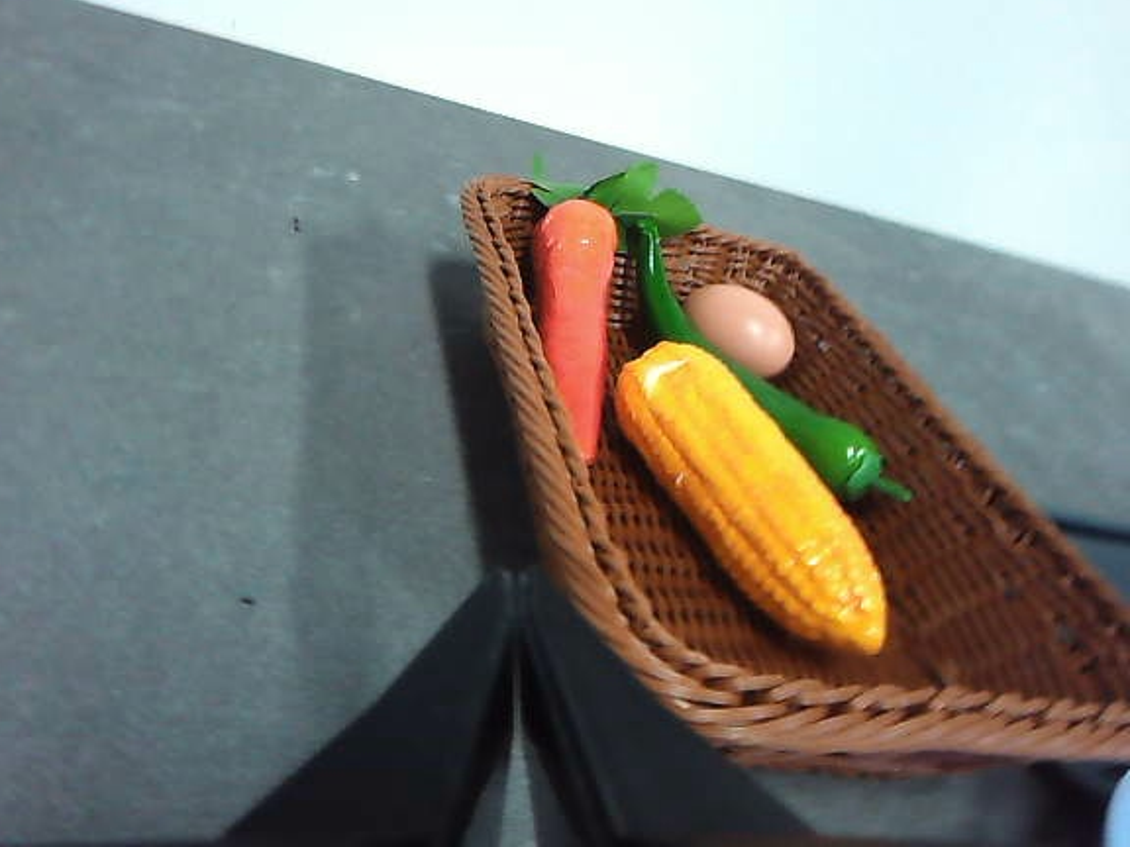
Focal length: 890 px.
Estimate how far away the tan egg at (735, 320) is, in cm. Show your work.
Actual size ≈ 5.7 cm
Edge pixels: (691, 294), (794, 355)
Size in the image = √((794 − 691)² + (355 − 294)²) = 120 px
Distance from the camera = focal length × actual size ÷ size in the image = 890 × 5.7 ÷ 120 = 42.3 cm
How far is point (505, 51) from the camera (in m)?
0.703
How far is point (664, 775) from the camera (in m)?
0.073
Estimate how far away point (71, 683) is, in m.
0.221
